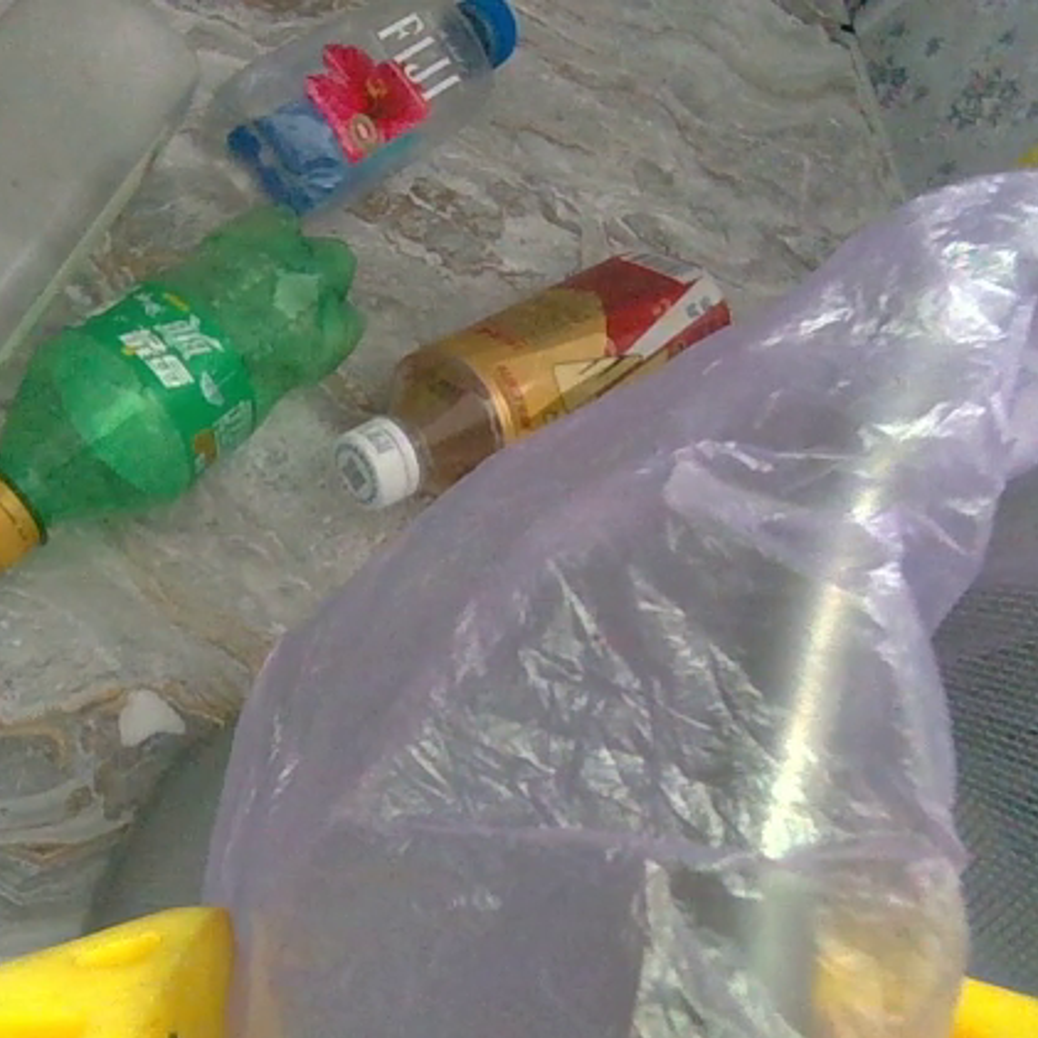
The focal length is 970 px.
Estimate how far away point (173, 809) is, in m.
0.31
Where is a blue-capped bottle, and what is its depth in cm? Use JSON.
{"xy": [336, 109], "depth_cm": 34.9}
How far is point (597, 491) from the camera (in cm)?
7.6
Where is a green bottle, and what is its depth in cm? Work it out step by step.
Pixel: (161, 383)
Edge pixels: (96, 316), (200, 475)
Span in pixels = sqrt((200 - 96)^2 + (475 - 316)^2) = 190 px
Real span: about 5.5 cm
Depth = focal length * real span / span in pixels = 970 * 5.5 / 190 = 28.1 cm
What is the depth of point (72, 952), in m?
0.08
